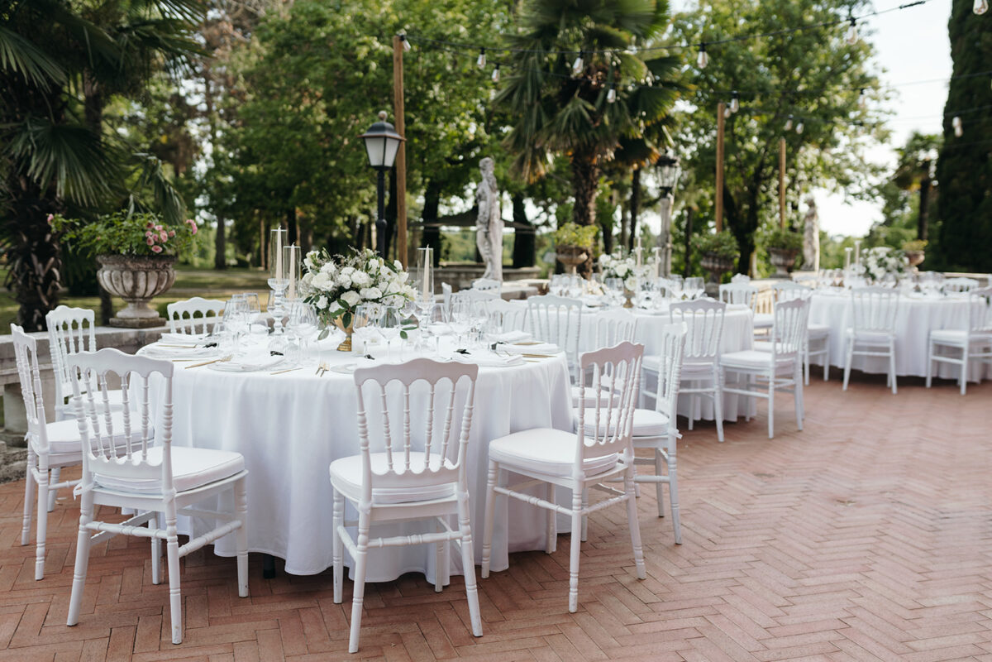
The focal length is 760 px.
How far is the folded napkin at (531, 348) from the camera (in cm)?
411.7
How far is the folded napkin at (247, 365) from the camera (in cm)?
345.7
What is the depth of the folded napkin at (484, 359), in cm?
369.3
